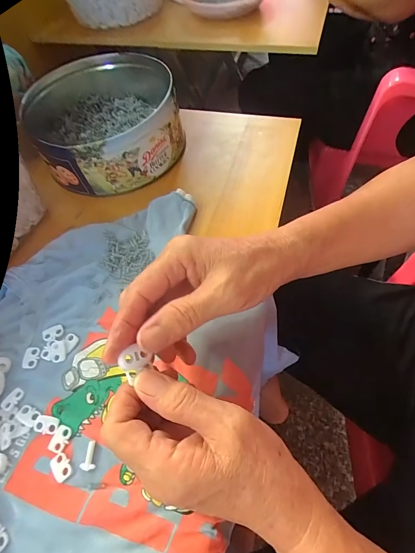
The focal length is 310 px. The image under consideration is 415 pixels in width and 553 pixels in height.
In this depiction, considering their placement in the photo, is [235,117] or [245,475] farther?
[235,117]

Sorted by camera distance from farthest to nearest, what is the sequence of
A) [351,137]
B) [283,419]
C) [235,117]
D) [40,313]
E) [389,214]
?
[351,137] → [283,419] → [235,117] → [40,313] → [389,214]

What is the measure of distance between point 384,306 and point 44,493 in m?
0.38

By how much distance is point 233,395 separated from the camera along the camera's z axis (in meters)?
0.25

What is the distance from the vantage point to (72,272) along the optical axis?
321 millimetres

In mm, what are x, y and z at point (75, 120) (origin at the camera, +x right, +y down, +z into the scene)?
(-189, -224, 443)

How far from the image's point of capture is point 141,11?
2.093 ft

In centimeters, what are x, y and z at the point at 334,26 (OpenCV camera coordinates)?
(23.7, -46.8, 57.8)

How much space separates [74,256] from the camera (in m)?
0.33

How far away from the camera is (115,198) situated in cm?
38.1

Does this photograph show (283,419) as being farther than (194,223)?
Yes

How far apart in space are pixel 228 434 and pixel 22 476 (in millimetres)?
170

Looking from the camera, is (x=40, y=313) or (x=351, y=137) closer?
(x=40, y=313)

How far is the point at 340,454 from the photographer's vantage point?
67.8 centimetres

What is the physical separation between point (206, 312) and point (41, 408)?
170mm

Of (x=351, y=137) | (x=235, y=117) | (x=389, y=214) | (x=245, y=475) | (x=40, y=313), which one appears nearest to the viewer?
(x=245, y=475)

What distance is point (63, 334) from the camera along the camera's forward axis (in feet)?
0.94

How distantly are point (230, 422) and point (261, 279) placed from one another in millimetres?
90

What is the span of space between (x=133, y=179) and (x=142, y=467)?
1.002ft

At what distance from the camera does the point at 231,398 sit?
0.25 m

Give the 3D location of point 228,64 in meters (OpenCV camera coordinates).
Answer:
(0.068, -0.697, 1.017)

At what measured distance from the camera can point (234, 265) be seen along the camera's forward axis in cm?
20.2

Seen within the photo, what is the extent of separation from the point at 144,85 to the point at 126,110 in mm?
47
